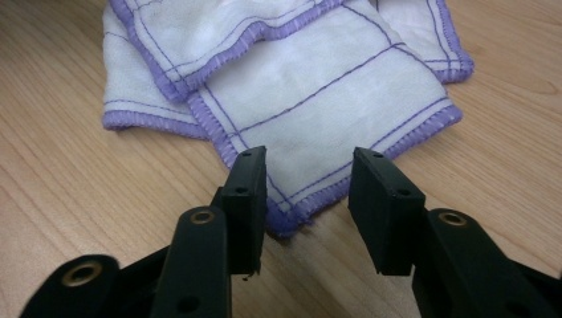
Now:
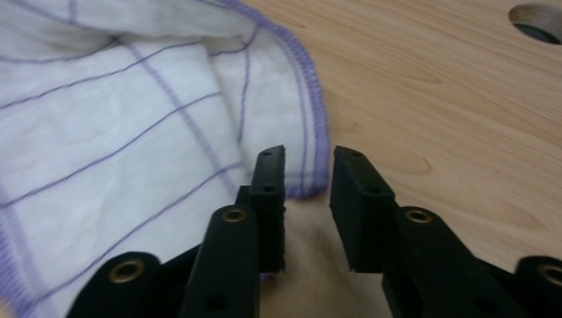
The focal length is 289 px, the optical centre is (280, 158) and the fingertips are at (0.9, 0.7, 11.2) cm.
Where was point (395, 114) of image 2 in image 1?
[517, 45]
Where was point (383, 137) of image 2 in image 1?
[507, 61]
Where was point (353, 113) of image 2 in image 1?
[476, 39]
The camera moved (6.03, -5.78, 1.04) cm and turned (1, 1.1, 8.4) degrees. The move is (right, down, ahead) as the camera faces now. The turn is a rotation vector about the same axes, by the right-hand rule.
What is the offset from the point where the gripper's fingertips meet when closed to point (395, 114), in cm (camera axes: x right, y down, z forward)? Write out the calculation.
In image 1: (517, 45)
Lens distortion: small
Corrected for the turn = (517, 45) rotated by (-1, -1.1, -8.4) degrees = (488, 20)
Shift in y = 20 - 114 = -94 px
Pixels from centre = 20 - 158 = -138 px
Depth = (focal length * move down - pixels from centre * move ahead) / shift = (289 * (-5.78) - (-138) * 1.04) / (-94) = (-1670.42 - (-143.52)) / (-94) = -1526.9 / (-94) = 16.2 cm
Right of the camera = (x - centre x) * depth / focal length = (395 - 280) * 16.2 / 289 = 6.4 cm
Down from the camera = (y - centre y) * depth / focal length = (114 - 158) * 16.2 / 289 = -2.5 cm
From the fingertips = (right, down, depth) - fingertips = (6.4, -2.5, 16.2) - (0.9, 0.7, 11.2) = (5.5, -3.2, 5.0) cm
Between the fingers? no
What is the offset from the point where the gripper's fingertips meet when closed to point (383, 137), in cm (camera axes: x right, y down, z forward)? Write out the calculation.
In image 1: (507, 61)
Lens distortion: small
Corrected for the turn = (507, 61) rotated by (-1, -1.1, -8.4) degrees = (481, 37)
Shift in y = 37 - 137 = -100 px
Pixels from centre = 37 - 158 = -121 px
Depth = (focal length * move down - pixels from centre * move ahead) / shift = (289 * (-5.78) - (-121) * 1.04) / (-100) = (-1670.42 - (-125.84)) / (-100) = -1544.58 / (-100) = 15.4 cm
Right of the camera = (x - centre x) * depth / focal length = (383 - 280) * 15.4 / 289 = 5.5 cm
Down from the camera = (y - centre y) * depth / focal length = (137 - 158) * 15.4 / 289 = -1.1 cm
From the fingertips = (right, down, depth) - fingertips = (5.5, -1.1, 15.4) - (0.9, 0.7, 11.2) = (4.6, -1.8, 4.2) cm
Between the fingers? no
